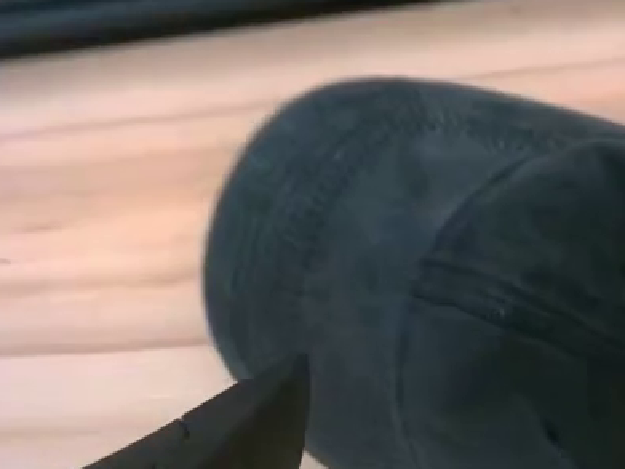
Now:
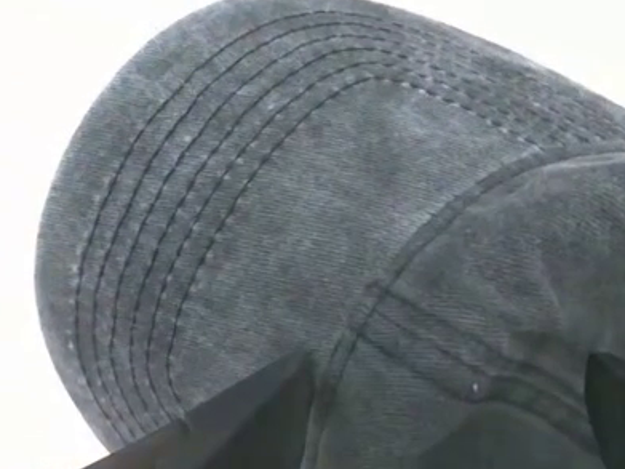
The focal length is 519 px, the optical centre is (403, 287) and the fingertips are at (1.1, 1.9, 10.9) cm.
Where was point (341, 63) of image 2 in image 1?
[380, 121]
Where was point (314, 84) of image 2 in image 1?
[364, 138]
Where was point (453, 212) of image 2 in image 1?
[469, 203]
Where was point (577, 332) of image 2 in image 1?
[568, 267]
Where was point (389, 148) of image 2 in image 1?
[421, 169]
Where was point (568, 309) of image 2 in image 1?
[557, 251]
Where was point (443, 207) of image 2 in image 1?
[463, 201]
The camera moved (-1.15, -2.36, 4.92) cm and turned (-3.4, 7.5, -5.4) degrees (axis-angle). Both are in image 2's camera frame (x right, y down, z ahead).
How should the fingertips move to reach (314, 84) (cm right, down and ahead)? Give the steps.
Match in image 1: (364, 138)
Lens distortion: too large to triangulate
Depth ≈ 11.2 cm
Right of the camera = (x − centre x) × depth / focal length = (314 − 403) × 11.2 / 519 = -1.9 cm
Down from the camera = (y − centre y) × depth / focal length = (84 − 287) × 11.2 / 519 = -4.4 cm
Offset = (right, down, depth) − fingertips = (-1.9, -4.4, 11.2) − (1.1, 1.9, 10.9) = (-3.0, -6.3, 0.3) cm
If I closed now, would that point be between the fingertips? no
